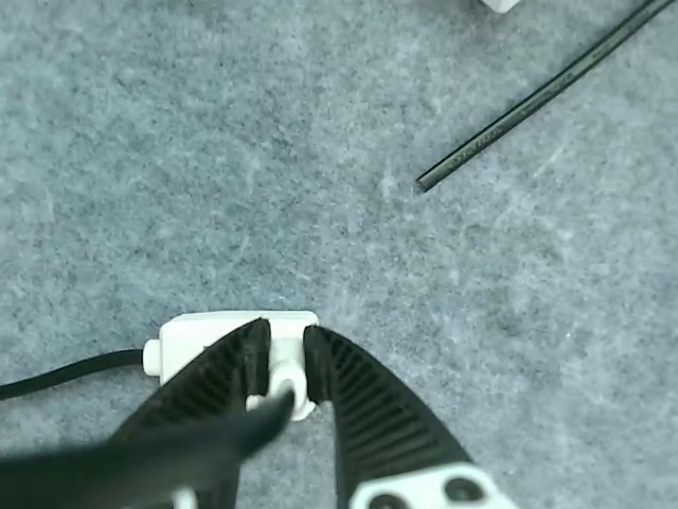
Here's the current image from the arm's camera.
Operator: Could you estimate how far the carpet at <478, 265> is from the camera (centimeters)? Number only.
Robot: 17.4
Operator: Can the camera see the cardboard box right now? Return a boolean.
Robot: false
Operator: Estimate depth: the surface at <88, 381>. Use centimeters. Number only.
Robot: 19.4
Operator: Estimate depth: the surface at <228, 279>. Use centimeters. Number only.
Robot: 18.6
